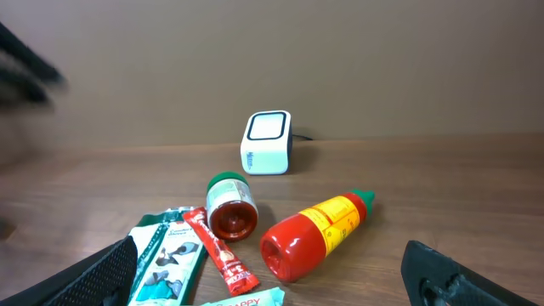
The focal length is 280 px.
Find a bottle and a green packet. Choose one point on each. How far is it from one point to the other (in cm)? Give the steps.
Bottle: pixel (299, 241), depth ≈ 27.8 cm
Green packet: pixel (168, 243), depth ≈ 36.2 cm
Gap across the image ≈ 16.6 cm
Depth gap = 36.2 − 27.8 = 8.4 cm
Straight-line distance = √(gap across the image² + depth gap²) = √(16.6² + 8.4²) = 18.6 cm
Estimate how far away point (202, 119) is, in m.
0.684
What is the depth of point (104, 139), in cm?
80.2
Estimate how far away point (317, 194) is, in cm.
44.1
